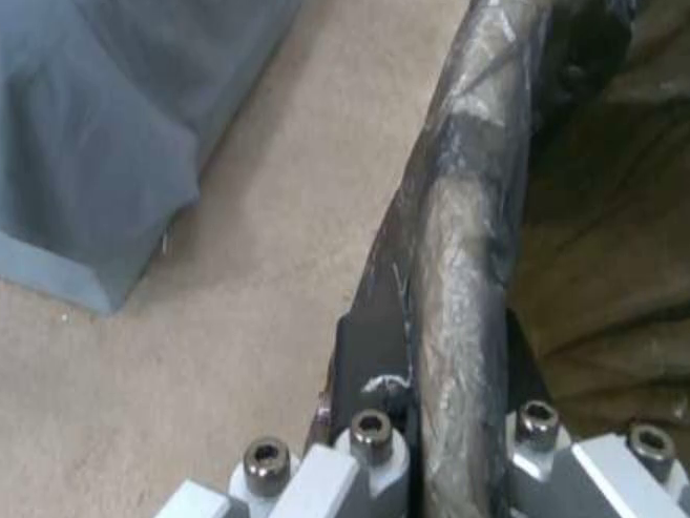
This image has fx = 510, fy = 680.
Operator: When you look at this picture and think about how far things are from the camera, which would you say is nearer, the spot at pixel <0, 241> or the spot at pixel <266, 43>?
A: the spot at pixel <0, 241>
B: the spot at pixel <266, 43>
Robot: A
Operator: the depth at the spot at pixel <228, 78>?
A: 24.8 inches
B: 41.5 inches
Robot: A
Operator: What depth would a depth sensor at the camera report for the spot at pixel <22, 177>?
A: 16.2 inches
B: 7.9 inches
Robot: A
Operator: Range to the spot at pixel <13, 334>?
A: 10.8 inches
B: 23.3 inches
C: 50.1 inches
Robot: B
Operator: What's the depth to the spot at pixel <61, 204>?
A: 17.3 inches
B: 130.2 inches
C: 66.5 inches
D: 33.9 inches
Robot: A
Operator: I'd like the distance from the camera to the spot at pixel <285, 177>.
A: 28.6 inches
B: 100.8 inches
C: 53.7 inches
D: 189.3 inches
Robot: A
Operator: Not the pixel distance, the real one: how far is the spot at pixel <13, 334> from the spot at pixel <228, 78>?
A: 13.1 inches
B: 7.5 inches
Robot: A
